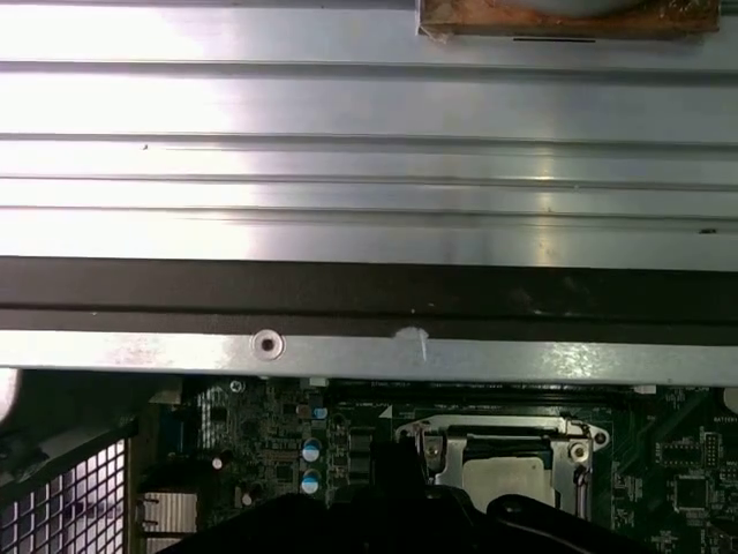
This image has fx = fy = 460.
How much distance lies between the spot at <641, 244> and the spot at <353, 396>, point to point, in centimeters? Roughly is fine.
~18 centimeters
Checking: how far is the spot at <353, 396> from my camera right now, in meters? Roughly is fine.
0.22 meters from the camera.
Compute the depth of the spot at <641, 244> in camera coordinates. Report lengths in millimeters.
Maybe 252 millimeters.
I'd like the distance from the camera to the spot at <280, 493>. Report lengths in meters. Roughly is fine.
0.22 meters from the camera.
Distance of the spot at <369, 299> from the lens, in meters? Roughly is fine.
Maybe 0.07 meters.
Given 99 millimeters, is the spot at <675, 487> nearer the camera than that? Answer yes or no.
no
